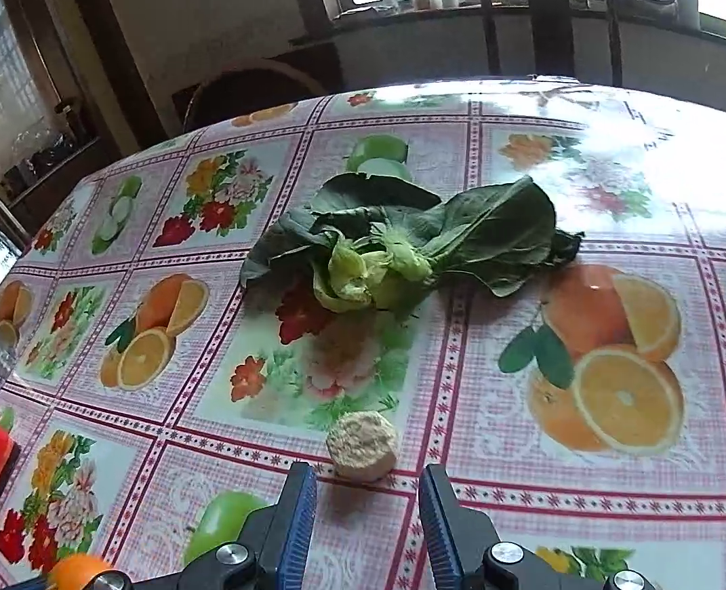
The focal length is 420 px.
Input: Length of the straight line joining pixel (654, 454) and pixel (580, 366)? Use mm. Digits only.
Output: 46
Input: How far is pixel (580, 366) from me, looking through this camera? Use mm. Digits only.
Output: 147
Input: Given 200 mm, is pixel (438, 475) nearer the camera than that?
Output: Yep.
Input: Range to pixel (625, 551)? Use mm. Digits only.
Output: 94
